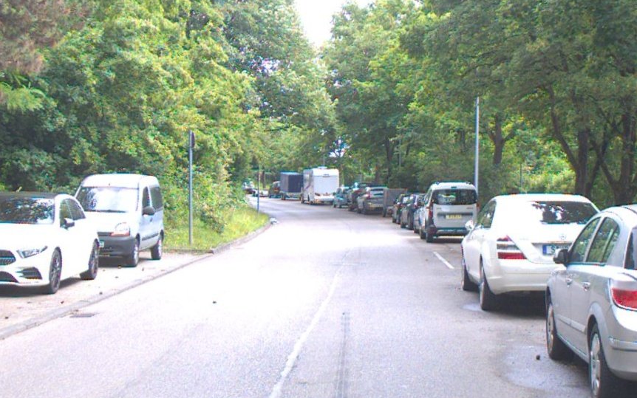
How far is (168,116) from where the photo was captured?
33.2 meters

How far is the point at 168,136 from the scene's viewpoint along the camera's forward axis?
106 ft

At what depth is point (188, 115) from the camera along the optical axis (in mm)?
32970

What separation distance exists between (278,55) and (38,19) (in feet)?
154

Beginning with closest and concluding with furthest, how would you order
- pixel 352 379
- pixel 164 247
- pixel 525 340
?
pixel 352 379, pixel 525 340, pixel 164 247

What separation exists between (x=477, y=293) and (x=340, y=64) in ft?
198

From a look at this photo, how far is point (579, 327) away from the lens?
9851 mm

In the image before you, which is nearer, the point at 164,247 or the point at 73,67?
the point at 164,247

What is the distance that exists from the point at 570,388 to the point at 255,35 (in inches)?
2188

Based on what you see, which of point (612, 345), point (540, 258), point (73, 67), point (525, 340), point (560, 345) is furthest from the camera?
point (73, 67)

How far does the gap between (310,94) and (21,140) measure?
36.1 meters

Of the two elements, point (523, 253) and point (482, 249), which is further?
point (482, 249)

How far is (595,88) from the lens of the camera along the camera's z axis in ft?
83.3

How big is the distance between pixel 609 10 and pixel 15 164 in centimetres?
1531

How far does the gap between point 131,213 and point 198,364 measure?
46.2 feet

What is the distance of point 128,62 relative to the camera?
3075cm

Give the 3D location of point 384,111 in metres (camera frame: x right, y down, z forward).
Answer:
(4.03, -5.10, 72.81)

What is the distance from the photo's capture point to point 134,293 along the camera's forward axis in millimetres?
18464

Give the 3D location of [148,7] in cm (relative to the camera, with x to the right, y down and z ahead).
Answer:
(-558, -602, 3912)

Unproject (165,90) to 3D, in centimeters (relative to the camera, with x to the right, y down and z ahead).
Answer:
(-407, -274, 3161)

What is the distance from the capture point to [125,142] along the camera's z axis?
3080 centimetres

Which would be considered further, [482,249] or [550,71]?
[550,71]

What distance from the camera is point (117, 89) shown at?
31.6m
